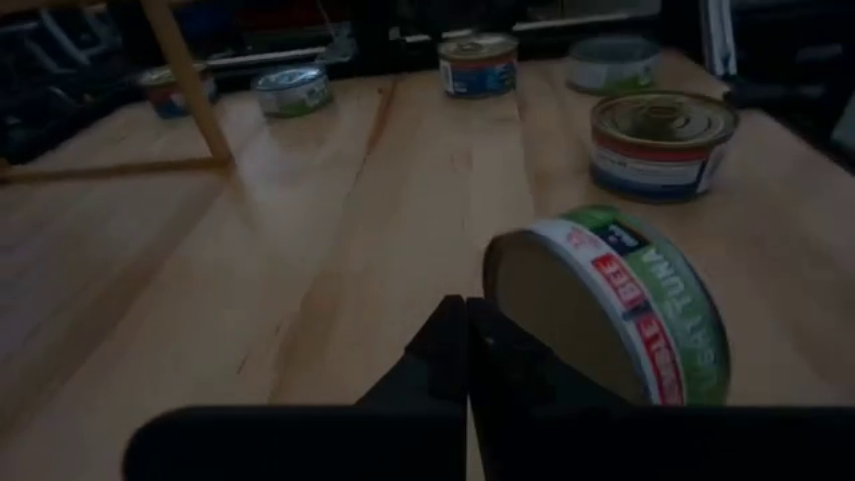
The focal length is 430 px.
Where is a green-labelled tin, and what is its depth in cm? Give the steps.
Pixel: (592, 281)
Edges: (526, 228), (727, 389)
Span in the image = √((727 - 526)² + (389 - 228)²) = 258 px
Physical span ≈ 6.8 cm
Depth = focal length × physical span / span in the image = 430 × 6.8 / 258 = 11.3 cm
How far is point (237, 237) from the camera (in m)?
0.30
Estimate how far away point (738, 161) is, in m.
0.30
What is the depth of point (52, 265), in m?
0.30
